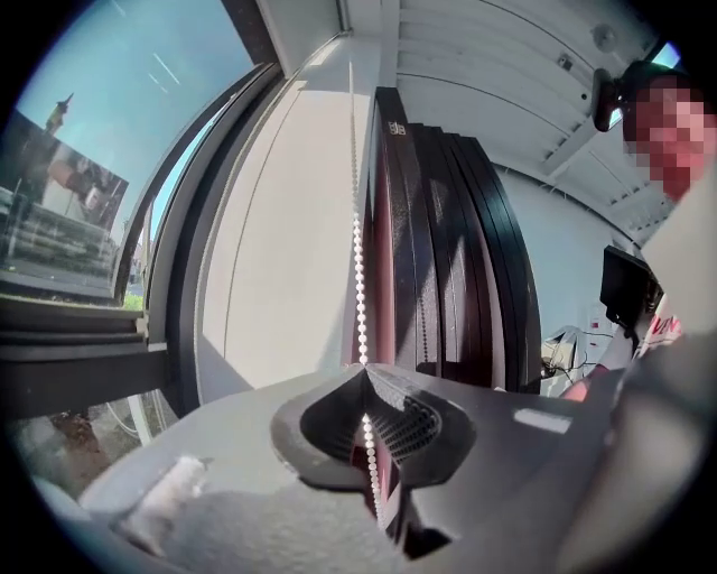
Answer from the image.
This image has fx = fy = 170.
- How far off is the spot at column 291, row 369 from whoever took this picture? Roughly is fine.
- 0.19 metres
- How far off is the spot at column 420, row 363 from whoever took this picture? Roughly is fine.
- 0.22 metres
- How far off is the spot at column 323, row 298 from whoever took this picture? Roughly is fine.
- 0.20 metres
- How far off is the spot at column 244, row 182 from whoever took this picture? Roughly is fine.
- 0.24 metres
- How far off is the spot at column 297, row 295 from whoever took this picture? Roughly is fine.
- 0.20 metres
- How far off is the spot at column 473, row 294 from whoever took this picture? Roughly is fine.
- 0.32 metres
